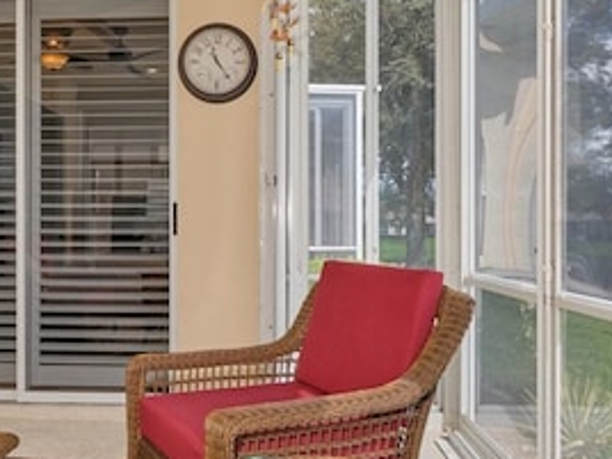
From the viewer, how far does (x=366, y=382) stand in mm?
1897

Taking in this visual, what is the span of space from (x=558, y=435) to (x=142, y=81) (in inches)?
107

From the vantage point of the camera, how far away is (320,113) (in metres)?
3.39

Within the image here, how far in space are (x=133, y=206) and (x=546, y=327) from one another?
7.54 feet

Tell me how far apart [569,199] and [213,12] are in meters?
2.19

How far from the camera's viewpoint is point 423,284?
1894 millimetres

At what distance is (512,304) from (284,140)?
1379 mm

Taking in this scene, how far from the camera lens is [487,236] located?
292 centimetres

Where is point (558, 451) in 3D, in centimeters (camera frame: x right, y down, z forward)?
(83, 73, 217)

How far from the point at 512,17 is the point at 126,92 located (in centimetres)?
207

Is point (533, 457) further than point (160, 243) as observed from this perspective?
No

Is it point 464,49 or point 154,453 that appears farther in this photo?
point 464,49

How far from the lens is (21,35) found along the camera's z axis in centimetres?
351

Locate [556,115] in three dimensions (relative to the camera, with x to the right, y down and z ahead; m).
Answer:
(0.80, -0.37, 2.16)

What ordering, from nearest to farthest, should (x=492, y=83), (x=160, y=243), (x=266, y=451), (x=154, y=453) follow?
(x=266, y=451) < (x=154, y=453) < (x=492, y=83) < (x=160, y=243)

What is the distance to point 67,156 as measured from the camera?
11.8ft

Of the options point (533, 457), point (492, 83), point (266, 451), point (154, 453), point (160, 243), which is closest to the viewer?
point (266, 451)

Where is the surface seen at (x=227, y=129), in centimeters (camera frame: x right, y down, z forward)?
(-43, -54, 347)

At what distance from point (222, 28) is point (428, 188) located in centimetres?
138

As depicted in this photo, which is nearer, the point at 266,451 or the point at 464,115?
the point at 266,451

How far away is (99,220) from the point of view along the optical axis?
359 cm

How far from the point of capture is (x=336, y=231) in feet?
11.1

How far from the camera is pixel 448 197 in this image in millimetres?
3266
